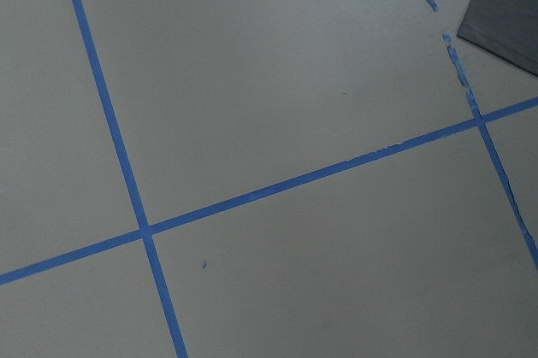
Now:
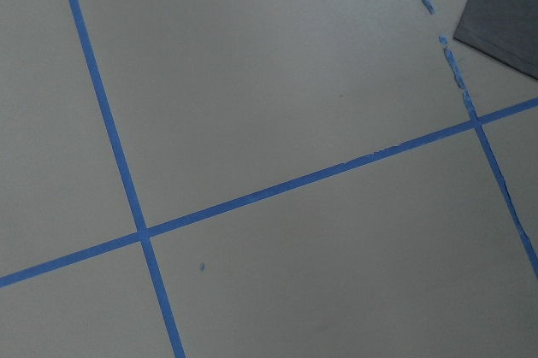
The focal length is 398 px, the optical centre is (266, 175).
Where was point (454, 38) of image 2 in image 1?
[458, 35]
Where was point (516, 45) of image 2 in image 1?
[520, 43]
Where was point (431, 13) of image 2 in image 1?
[435, 10]
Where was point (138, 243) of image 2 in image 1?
[140, 241]
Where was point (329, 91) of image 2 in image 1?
[332, 89]
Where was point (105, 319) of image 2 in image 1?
[107, 316]
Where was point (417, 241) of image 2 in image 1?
[420, 240]
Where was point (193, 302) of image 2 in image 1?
[195, 300]
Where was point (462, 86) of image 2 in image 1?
[465, 84]
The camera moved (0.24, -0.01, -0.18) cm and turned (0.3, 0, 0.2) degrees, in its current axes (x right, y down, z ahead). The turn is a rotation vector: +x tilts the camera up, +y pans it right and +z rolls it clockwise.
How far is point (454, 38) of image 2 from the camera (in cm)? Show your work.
In image 1: (458, 35)
Lens distortion: small
Without the rotation = (458, 35) rotated by (-0.3, 0, -0.2) degrees = (457, 37)
Parallax in x = 457 - 454 = 3 px, too small to triangulate
Estimated depth ≈ 48.5 cm
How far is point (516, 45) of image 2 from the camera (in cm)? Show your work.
In image 1: (520, 43)
Lens distortion: small
Without the rotation = (520, 43) rotated by (-0.3, 0, -0.2) degrees = (519, 44)
Parallax in x = 519 - 516 = 3 px, too small to triangulate
Estimated depth ≈ 48.9 cm
